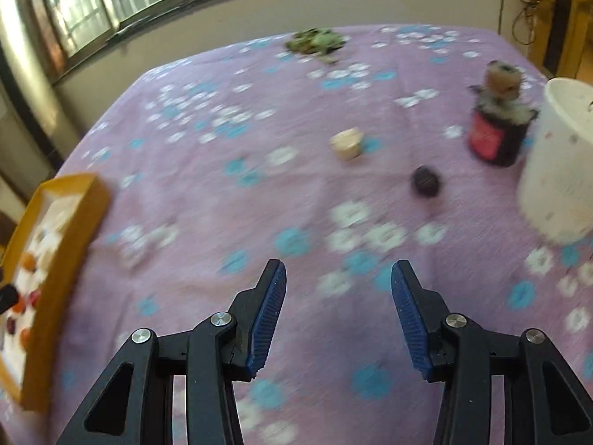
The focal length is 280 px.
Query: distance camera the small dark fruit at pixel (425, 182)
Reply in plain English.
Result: In this image, the depth of the small dark fruit at pixel (425, 182) is roughly 21 cm.
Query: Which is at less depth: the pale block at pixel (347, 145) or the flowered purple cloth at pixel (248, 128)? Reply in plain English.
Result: Measured from the camera, the closer of the pale block at pixel (347, 145) and the flowered purple cloth at pixel (248, 128) is the pale block.
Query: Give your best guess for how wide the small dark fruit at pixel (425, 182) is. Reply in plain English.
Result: The small dark fruit at pixel (425, 182) has a width of 2 cm.
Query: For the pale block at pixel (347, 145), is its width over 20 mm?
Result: yes
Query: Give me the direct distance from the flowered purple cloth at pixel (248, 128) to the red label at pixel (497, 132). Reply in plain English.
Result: The straight-line distance between the flowered purple cloth at pixel (248, 128) and the red label at pixel (497, 132) is 27 cm.
